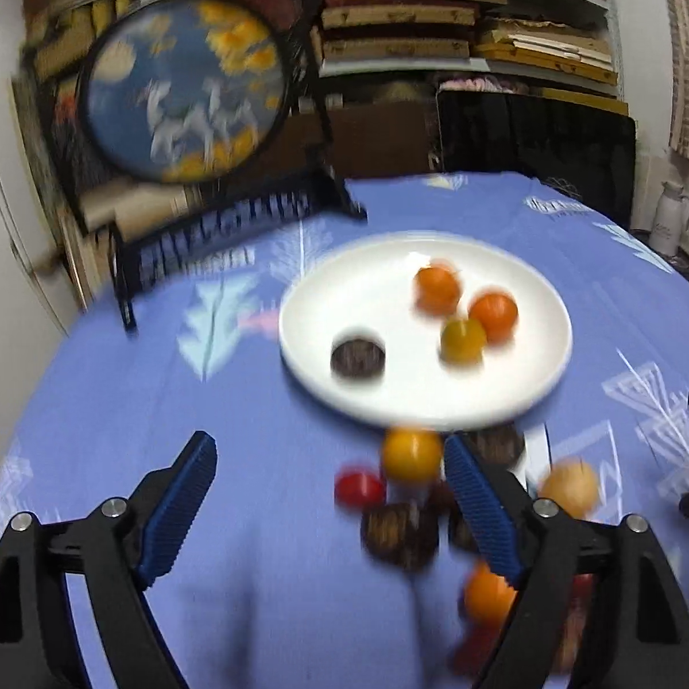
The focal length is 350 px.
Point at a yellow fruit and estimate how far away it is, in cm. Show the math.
Location: (462, 340)
Edge pixels: (463, 318), (463, 367)
Size in pixels = 367 - 318 = 49 px
Real size ≈ 3.7 cm
Depth = focal length * real size / size in pixels = 350 * 3.7 / 49 = 26.4 cm
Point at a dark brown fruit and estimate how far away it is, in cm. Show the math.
Location: (359, 359)
Edge pixels: (331, 358), (384, 358)
Size in pixels = 384 - 331 = 53 px
Real size ≈ 4.0 cm
Depth = focal length * real size / size in pixels = 350 * 4.0 / 53 = 26.4 cm
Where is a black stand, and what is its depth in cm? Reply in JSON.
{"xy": [229, 224], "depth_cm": 48.4}
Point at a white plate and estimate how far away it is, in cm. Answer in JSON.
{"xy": [380, 393], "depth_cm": 25.9}
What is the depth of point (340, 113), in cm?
101.7
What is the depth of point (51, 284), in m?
1.109
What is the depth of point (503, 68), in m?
0.893
